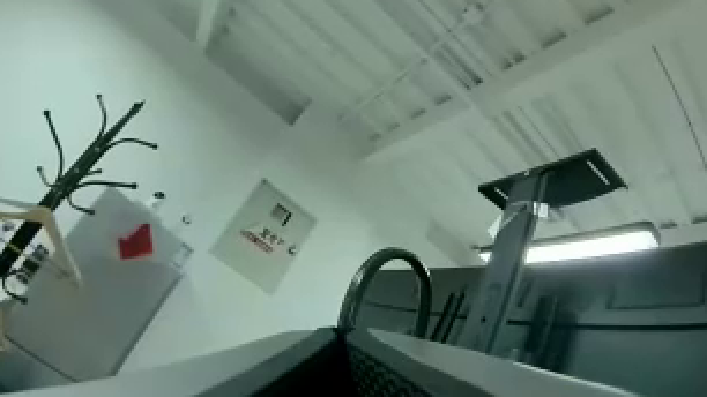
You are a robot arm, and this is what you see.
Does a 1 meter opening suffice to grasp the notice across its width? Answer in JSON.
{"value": true}
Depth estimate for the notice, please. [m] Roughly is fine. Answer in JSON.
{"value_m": 2.1}
